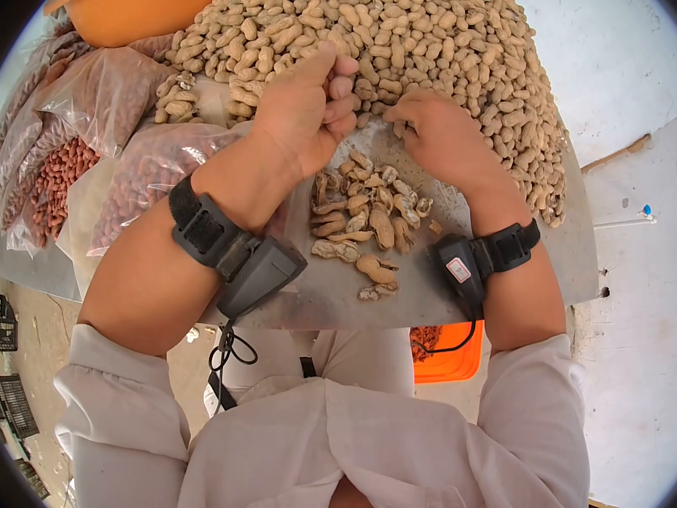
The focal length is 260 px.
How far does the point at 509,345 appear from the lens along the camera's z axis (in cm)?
21.7

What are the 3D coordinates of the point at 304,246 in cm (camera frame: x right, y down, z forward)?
(-3.0, -0.7, 22.7)

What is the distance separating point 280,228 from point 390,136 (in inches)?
6.72

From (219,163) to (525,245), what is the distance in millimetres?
248

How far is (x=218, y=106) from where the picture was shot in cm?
22.8

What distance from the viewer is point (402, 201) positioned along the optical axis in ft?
0.813

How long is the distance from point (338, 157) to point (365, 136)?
1.80 inches

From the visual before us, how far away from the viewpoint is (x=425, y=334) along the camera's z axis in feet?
3.134

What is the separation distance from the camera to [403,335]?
0.512 m

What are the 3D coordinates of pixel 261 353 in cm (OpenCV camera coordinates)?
(-15.0, 19.1, 46.0)

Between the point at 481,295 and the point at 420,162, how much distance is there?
14.3 cm

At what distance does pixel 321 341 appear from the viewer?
0.618 meters

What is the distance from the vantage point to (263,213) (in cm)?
17.7

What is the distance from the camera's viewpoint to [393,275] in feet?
0.738

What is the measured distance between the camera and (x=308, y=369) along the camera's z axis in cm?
53.2

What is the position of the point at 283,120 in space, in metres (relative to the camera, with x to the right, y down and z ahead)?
(-0.037, -0.088, 0.152)

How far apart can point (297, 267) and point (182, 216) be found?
0.084 m

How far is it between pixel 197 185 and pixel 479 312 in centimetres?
28.1
